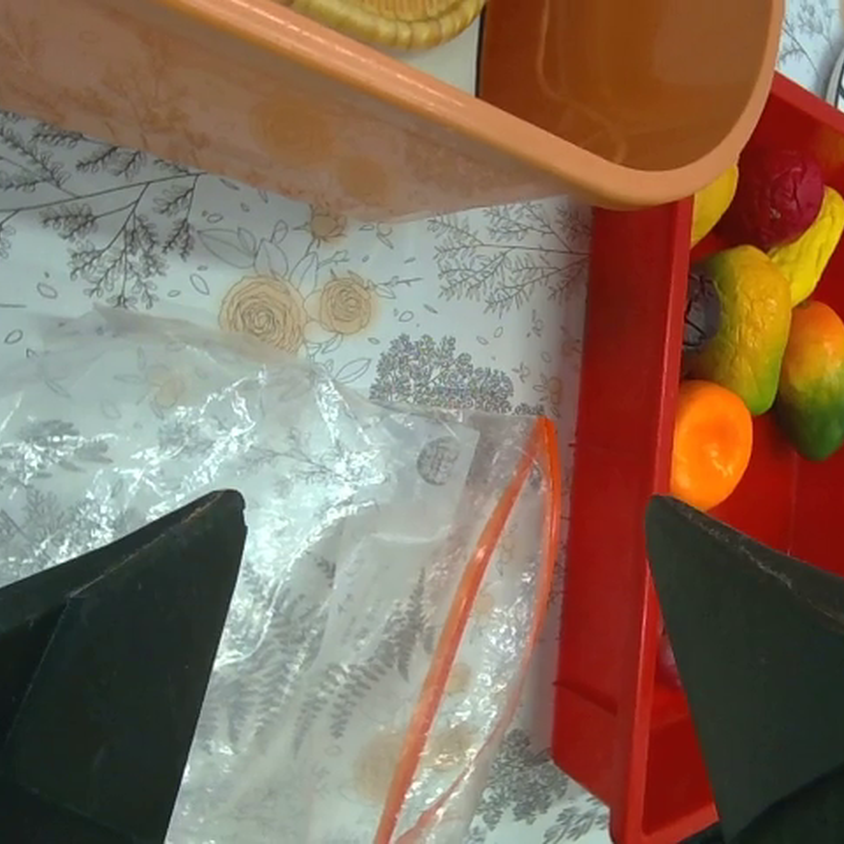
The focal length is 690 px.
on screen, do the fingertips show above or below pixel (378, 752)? The fingertips appear above pixel (378, 752) in the image.
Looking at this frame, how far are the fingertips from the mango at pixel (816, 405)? 17 inches.
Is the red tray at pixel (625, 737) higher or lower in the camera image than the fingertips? The red tray at pixel (625, 737) is lower in the camera image.
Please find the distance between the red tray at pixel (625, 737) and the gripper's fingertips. 11 inches, roughly.
